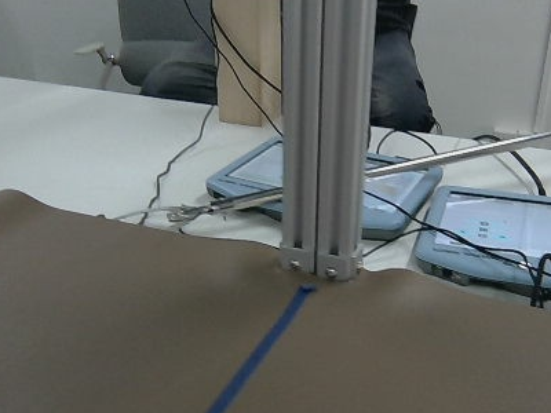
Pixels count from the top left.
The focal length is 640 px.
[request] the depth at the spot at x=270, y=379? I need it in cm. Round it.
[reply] 43 centimetres
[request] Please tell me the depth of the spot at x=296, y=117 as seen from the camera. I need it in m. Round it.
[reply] 0.48 metres
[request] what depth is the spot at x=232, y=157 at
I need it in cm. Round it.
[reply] 109 centimetres
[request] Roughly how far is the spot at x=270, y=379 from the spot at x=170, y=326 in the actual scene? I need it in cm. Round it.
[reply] 10 centimetres
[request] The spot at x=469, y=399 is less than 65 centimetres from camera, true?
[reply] Yes
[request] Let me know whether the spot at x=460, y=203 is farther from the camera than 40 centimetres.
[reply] Yes
